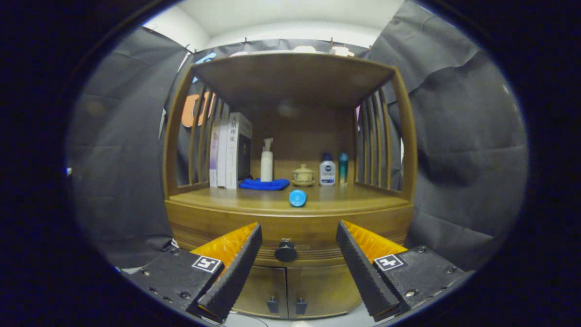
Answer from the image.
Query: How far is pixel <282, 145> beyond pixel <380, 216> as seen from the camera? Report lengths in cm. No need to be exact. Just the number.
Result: 37
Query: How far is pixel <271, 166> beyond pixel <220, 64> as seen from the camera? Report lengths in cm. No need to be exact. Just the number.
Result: 29
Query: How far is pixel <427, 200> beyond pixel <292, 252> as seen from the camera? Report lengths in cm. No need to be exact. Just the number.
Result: 33
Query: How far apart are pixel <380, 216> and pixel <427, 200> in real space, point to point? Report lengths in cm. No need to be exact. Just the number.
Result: 64
